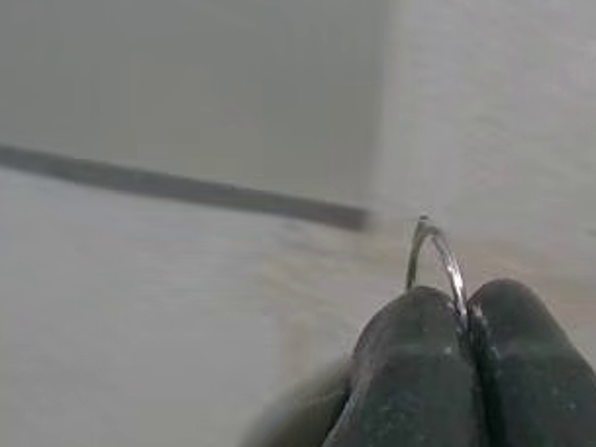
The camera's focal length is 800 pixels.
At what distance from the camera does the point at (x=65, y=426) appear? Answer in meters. 0.428 meters
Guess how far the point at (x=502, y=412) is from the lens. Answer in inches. 2.7 inches
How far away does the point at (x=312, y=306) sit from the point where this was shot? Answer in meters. 0.364 meters
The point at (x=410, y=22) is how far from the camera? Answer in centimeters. 32.0 centimeters
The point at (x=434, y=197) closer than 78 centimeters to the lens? Yes
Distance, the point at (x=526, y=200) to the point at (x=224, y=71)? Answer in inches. 5.5 inches
